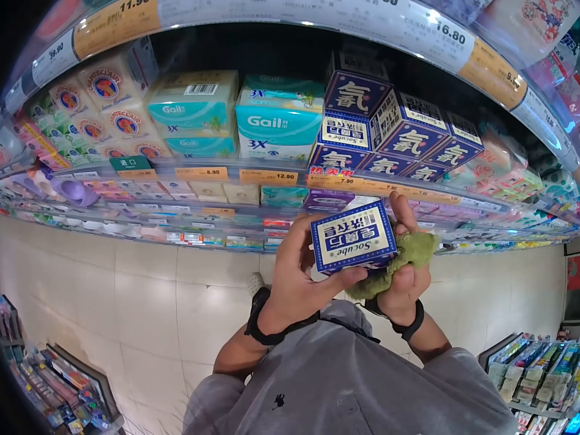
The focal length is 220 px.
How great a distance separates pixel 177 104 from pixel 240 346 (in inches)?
12.96

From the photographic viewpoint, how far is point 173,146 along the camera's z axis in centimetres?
27.2

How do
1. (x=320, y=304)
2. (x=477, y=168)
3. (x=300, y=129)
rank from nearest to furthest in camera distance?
(x=320, y=304) → (x=300, y=129) → (x=477, y=168)

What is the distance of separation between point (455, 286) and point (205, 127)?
2.441 meters

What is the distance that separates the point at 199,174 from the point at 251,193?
16.2cm

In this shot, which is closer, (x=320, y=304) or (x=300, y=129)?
(x=320, y=304)

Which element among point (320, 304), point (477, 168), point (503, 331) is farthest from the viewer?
point (503, 331)

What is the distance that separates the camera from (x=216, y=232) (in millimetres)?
1045

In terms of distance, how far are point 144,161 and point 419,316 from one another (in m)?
0.493

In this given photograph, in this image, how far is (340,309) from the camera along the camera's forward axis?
50.7cm

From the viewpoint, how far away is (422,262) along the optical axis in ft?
0.563

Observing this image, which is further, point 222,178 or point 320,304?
point 222,178

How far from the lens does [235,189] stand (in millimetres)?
468

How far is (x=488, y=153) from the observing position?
232mm

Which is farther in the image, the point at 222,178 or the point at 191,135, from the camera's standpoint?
the point at 222,178

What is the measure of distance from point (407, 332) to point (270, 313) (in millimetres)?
200

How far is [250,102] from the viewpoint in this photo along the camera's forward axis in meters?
0.220

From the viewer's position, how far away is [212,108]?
0.206m

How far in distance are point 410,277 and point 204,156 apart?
0.306 meters

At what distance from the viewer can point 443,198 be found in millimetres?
368

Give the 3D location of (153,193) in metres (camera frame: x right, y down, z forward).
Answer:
(-0.346, -0.061, 0.483)

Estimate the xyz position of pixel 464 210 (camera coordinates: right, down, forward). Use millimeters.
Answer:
(503, -23, 500)

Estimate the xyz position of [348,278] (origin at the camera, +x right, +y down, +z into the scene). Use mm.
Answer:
(57, 60, 207)
